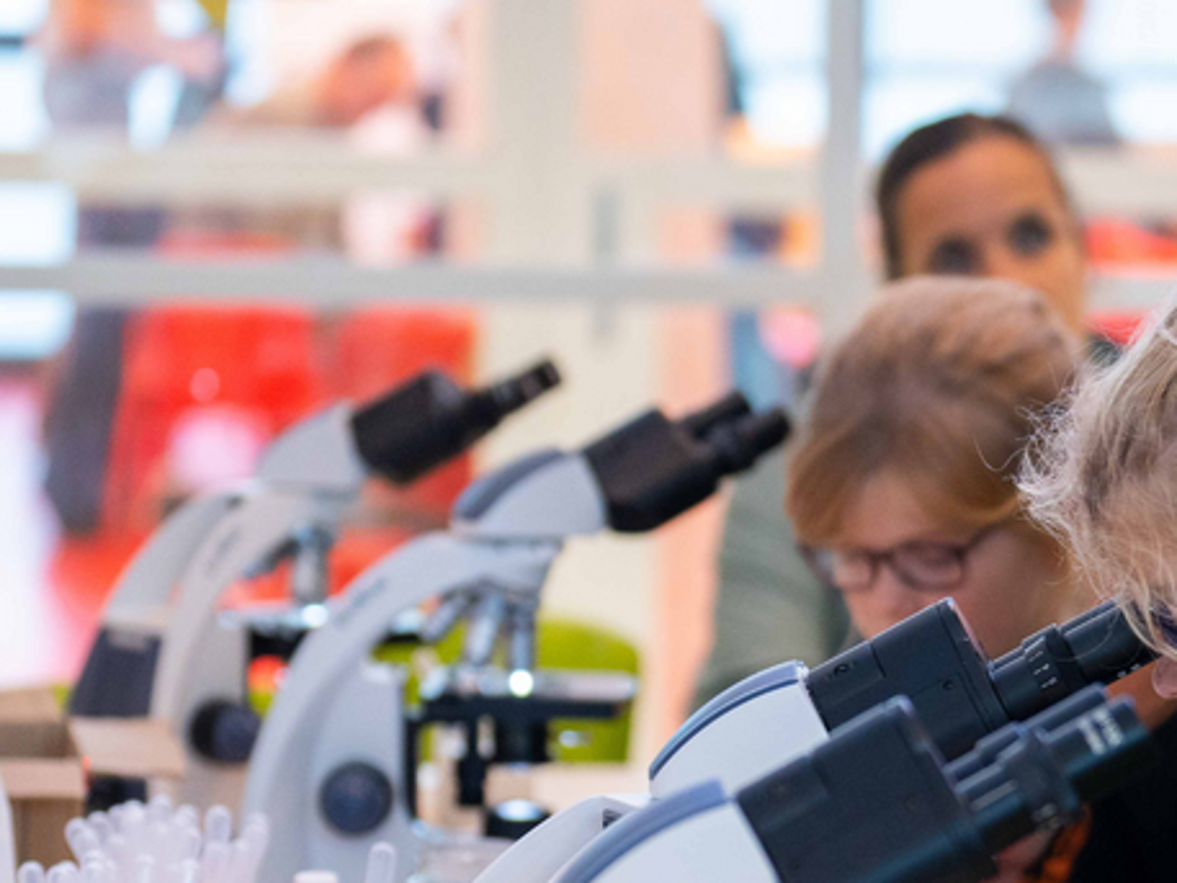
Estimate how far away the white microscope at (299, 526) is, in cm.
346.3
